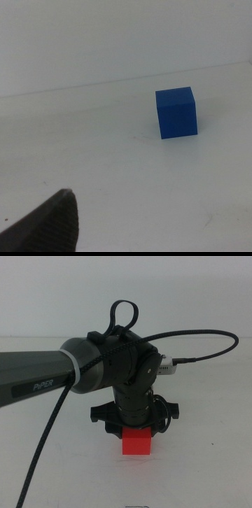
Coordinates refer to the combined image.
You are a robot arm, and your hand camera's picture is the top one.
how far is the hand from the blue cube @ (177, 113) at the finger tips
300 millimeters
